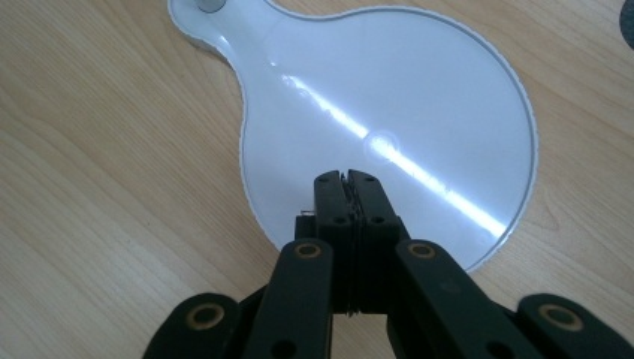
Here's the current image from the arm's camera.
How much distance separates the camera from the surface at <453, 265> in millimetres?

66 millimeters

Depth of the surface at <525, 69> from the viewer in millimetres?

193 millimeters

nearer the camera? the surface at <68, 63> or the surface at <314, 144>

the surface at <314, 144>

